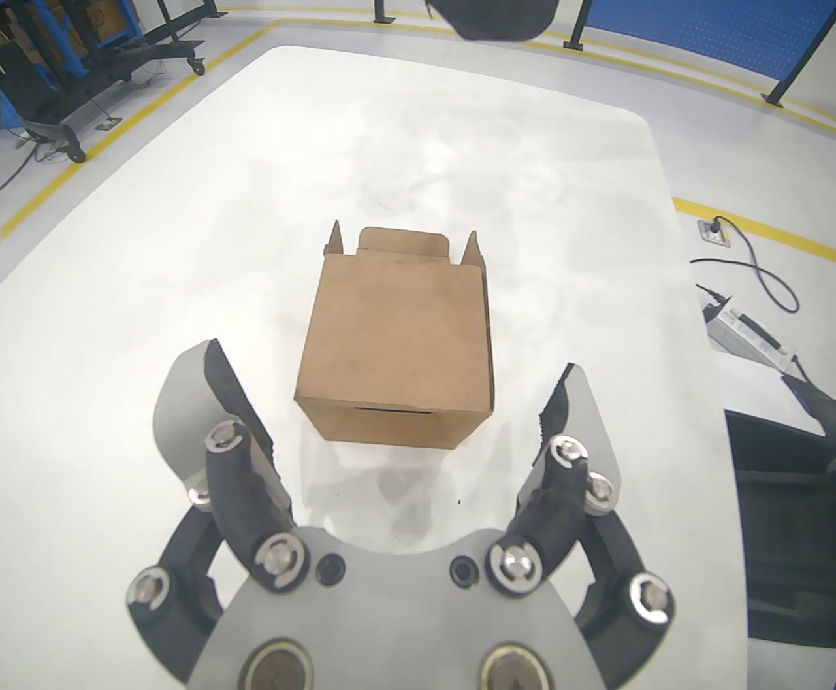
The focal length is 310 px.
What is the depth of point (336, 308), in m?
0.14
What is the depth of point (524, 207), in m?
0.31
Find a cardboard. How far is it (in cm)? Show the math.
Position in the image: (396, 365)
Endpoints: (308, 329), (490, 342)
Apparent span = √((490 − 308)² + (342 − 329)²) = 182 px
True span ≈ 8.2 cm
Depth = focal length × true span / apparent span = 310 × 8.2 / 182 = 14.0 cm
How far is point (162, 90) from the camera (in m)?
1.72
